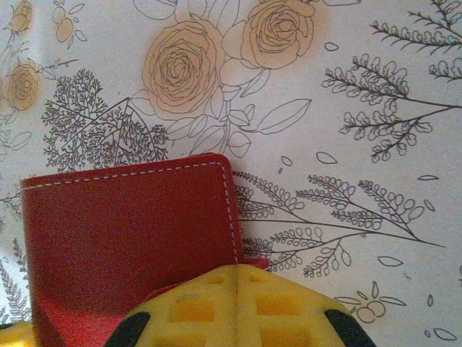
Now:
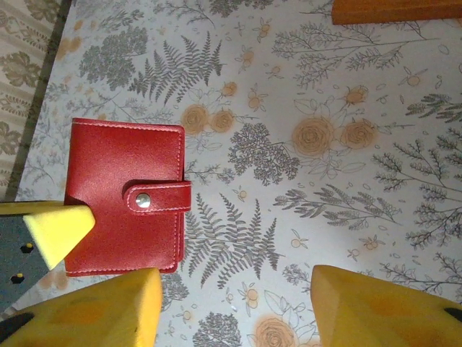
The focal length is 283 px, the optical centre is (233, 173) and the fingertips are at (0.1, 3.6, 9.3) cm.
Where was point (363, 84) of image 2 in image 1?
out of view
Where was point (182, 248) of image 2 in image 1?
out of view
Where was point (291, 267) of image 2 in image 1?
out of view
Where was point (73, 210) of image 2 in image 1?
out of view
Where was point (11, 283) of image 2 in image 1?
out of view
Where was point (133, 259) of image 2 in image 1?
out of view
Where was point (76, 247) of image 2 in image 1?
out of view
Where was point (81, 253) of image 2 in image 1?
out of view
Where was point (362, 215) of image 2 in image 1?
[331, 235]
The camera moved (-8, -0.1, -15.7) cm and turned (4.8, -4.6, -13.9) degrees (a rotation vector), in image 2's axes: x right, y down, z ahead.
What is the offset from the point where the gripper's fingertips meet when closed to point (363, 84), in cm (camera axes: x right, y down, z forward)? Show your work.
Same point in image 1: out of view, so can't triangulate
Depth ≈ 26.4 cm
Right of the camera ≈ 12.3 cm
Down from the camera ≈ -8.4 cm
From the fingertips = (right, down, depth) − fingertips = (12.3, -8.4, 26.4) − (0.1, 3.6, 9.3) = (12.2, -12.0, 17.1) cm
Is that point where the fingertips would close? no
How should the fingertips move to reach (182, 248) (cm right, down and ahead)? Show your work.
Same point in image 1: out of view, so can't triangulate
Depth ≈ 21.0 cm
Right of the camera = (x − centre x) × depth / focal length = (182 − 233) × 21.0 / 283 = -3.8 cm
Down from the camera = (y − centre y) × depth / focal length = (248 − 173) × 21.0 / 283 = 5.6 cm
From the fingertips = (right, down, depth) − fingertips = (-3.8, 5.6, 21.0) − (0.1, 3.6, 9.3) = (-3.9, 2.0, 11.7) cm
Is that point where the fingertips would close? no
